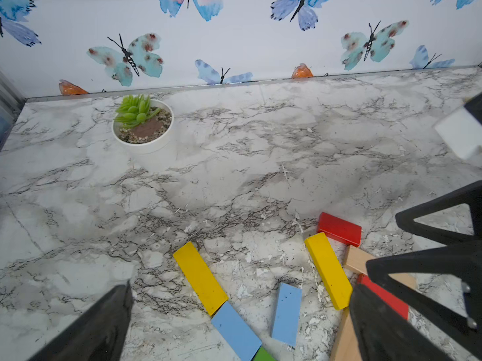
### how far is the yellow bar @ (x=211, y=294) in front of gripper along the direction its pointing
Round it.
Around 0.12 meters

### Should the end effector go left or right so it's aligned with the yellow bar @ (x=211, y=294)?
Left

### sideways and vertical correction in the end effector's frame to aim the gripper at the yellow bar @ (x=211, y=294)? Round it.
Left: 0.03 meters / down: 0.18 meters

